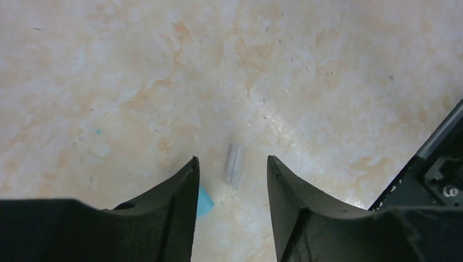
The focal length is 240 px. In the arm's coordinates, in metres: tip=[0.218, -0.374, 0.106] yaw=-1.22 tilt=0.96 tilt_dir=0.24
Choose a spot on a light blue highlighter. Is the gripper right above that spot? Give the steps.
Light blue highlighter: pixel (205, 201)
Spot straight below the gripper: (221, 157)
Error right in the picture ≈ -0.017 m
Error up in the picture ≈ -0.040 m
Picture right, in the arm's axes = (cos(yaw), sin(yaw)) = (cos(-1.22), sin(-1.22)) = (0.344, -0.939)
Picture up, in the arm's axes = (-sin(yaw), cos(yaw)) = (0.939, 0.344)
Move = error right × picture right + error up × picture up = -0.017 × (0.344, -0.939) + (-0.040) × (0.939, 0.344) = (-0.043, 0.002) m
New position = tip + move = (0.218, -0.374) + (-0.043, 0.002) = (0.175, -0.372) m
Length of the move = √((-0.043)² + 0.002²) = 0.043 m
Lined up (within 0.02 m)? 0.043 ≥ 0.02, so no
